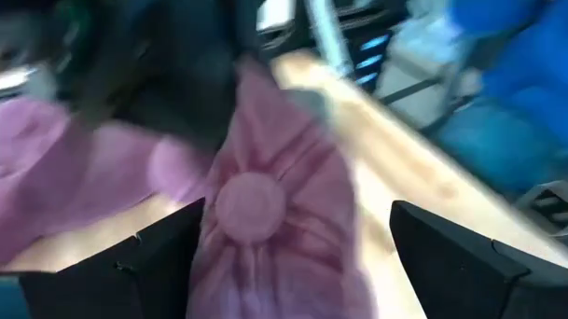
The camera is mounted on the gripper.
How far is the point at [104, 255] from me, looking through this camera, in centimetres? 6.3 centimetres.
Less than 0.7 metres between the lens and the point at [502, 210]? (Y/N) Y
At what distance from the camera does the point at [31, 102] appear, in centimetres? It's roughly 31.8 centimetres from the lens.
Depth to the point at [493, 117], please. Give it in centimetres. Depth: 70.9 centimetres.
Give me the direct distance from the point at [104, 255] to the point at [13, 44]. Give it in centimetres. That's roughly 5.6 centimetres.
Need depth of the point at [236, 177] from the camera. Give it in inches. Somewhere near 3.8 inches.
